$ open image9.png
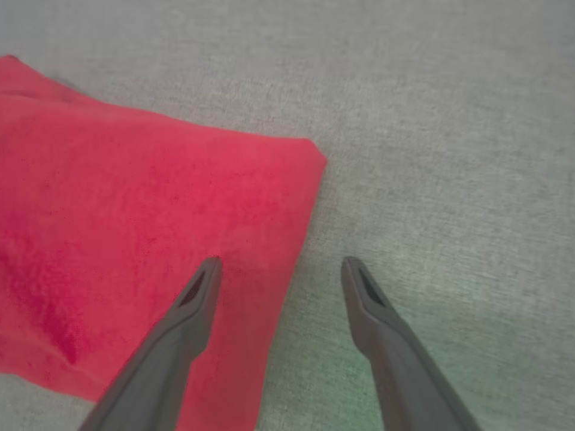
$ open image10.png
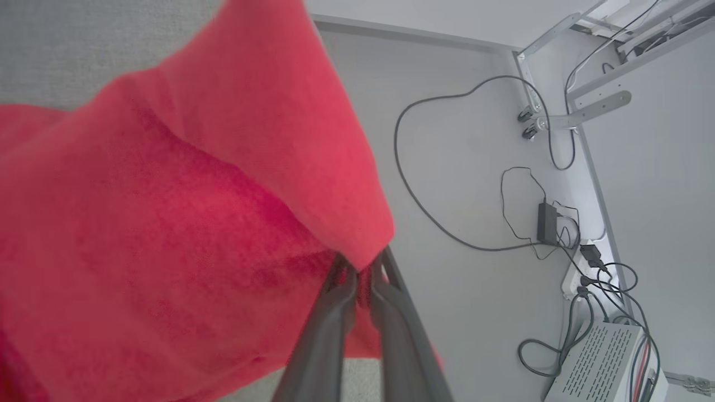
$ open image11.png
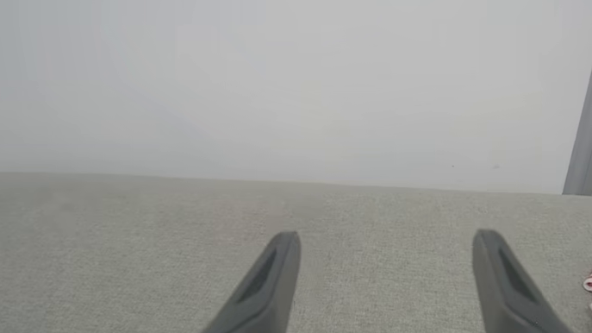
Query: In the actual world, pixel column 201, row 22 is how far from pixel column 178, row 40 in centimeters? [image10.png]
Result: 2.9 centimeters
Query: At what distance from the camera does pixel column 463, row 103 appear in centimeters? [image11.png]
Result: 56.0 centimeters
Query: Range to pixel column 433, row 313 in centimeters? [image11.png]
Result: 26.9 centimeters
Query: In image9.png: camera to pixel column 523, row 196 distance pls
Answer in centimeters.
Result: 14.4 centimeters
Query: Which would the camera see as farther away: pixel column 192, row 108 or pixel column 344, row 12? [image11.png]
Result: pixel column 192, row 108
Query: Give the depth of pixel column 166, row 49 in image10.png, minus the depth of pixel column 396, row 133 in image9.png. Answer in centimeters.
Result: 4.9 centimeters
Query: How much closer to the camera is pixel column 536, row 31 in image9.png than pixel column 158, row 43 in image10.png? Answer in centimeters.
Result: 3.3 centimeters
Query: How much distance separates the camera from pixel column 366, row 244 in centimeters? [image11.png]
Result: 34.5 centimeters
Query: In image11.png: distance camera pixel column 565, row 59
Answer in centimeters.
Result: 50.5 centimeters
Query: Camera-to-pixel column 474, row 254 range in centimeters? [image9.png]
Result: 13.9 centimeters
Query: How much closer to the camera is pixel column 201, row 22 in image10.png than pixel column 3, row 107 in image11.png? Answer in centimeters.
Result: 49.2 centimeters
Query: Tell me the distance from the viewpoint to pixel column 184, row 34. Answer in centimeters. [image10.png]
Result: 22.0 centimeters
